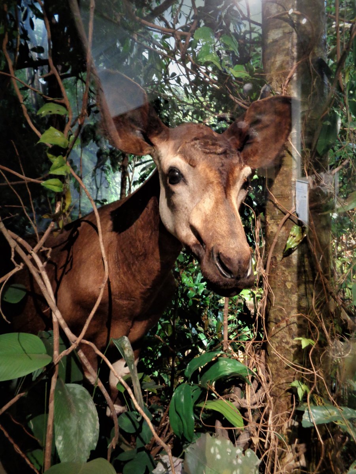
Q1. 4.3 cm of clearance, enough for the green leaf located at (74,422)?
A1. No

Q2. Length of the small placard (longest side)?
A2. 11.0 cm

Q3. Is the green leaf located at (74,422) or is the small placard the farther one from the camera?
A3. The small placard

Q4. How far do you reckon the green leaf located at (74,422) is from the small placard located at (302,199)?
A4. 69.0 cm

